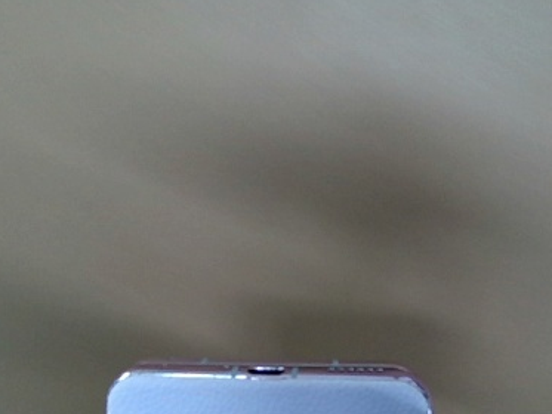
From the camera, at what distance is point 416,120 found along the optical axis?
207mm

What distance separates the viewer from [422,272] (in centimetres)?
21.9

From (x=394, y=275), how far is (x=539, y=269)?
0.055m

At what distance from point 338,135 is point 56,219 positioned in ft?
0.399

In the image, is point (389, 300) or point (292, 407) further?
point (389, 300)

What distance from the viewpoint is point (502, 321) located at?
218mm

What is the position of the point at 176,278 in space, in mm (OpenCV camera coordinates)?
(-41, 30, 239)

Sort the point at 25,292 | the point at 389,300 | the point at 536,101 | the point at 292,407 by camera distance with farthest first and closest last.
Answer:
the point at 25,292 → the point at 389,300 → the point at 536,101 → the point at 292,407

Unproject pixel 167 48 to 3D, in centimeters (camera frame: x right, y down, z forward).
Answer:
(-3.9, -5.8, 21.9)

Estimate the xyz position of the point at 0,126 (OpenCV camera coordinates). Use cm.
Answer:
(-11.0, -3.2, 23.9)

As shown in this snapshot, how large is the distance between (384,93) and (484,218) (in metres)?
0.059

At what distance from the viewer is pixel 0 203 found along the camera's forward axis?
24.6 cm

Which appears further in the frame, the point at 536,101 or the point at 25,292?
the point at 25,292

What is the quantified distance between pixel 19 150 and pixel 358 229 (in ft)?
0.459

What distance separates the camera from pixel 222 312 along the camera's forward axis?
0.239 meters

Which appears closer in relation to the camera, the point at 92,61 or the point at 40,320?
the point at 92,61

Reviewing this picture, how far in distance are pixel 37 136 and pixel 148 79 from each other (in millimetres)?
53

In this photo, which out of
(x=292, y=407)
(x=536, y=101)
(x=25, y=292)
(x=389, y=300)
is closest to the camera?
(x=292, y=407)

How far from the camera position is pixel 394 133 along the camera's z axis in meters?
0.210

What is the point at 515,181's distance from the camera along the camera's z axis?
205mm

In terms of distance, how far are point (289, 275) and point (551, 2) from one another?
0.439ft

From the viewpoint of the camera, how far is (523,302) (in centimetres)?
21.4

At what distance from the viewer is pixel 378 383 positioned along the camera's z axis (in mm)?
122
